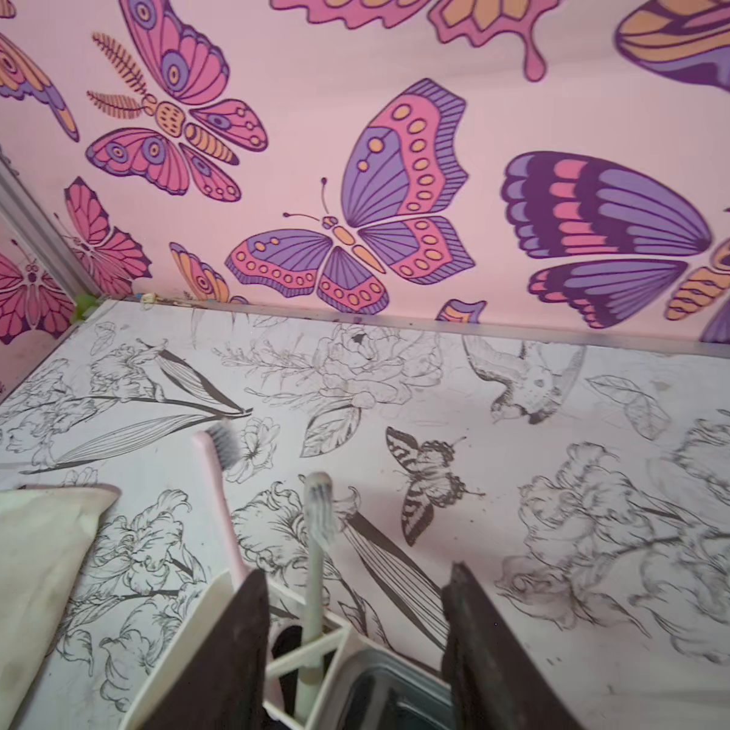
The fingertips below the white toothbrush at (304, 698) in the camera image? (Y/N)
N
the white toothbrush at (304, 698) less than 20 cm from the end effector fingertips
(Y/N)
Y
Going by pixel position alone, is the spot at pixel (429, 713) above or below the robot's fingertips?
below
